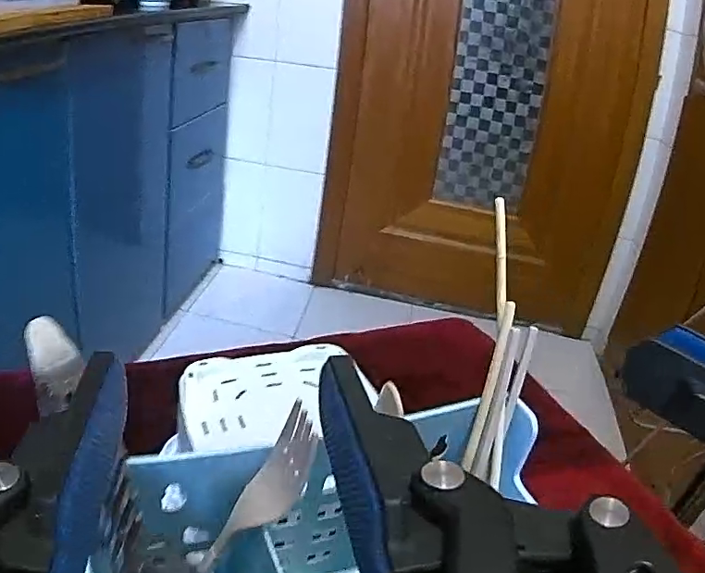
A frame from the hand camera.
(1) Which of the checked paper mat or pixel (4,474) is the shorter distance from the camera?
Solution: I don't see the checked paper mat anywhere in the frame.
